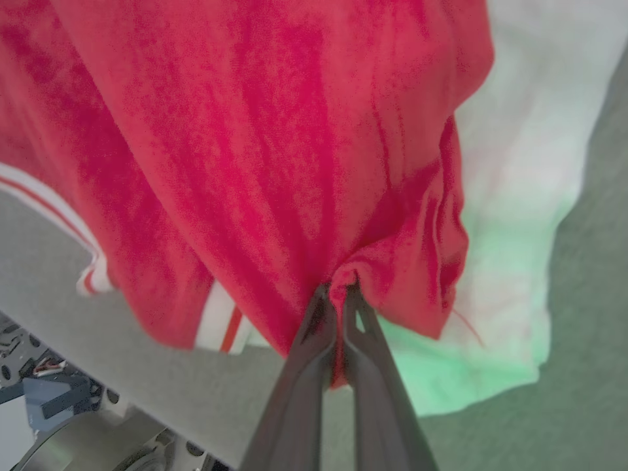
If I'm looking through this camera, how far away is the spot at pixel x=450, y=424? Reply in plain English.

Its depth is about 5 inches.

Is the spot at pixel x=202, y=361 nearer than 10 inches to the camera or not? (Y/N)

Y

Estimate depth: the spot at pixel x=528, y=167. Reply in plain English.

Somewhere near 4 inches.

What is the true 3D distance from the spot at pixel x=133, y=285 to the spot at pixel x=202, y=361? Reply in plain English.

Best guess: 2 inches.

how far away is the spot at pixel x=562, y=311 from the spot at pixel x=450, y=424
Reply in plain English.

I get 2 inches.

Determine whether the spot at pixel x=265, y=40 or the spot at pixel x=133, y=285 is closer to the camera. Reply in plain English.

The spot at pixel x=265, y=40 is closest.

